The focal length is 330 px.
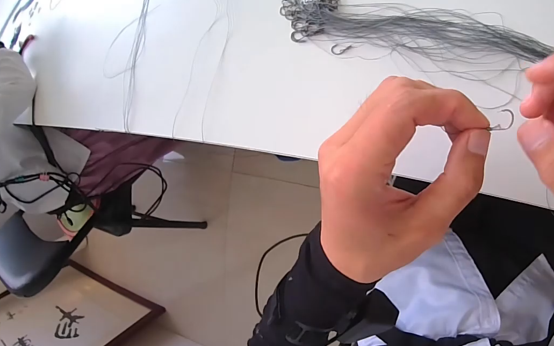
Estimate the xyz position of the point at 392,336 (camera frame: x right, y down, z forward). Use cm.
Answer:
(14.0, 21.2, 36.9)

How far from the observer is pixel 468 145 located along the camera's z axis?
12.9cm

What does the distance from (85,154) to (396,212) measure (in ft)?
2.588

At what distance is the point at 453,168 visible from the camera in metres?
0.133

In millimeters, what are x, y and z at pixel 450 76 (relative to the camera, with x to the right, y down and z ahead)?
(125, -77, 216)

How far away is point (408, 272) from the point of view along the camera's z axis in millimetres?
396

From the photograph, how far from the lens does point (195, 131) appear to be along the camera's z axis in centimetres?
30.9

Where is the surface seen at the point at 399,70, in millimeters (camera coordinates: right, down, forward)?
(86, -78, 225)

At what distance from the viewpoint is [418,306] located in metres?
0.366

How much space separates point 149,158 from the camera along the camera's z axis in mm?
856

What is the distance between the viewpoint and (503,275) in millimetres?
338

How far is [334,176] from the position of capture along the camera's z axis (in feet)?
0.470

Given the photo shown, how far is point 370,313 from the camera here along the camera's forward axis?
0.239 metres
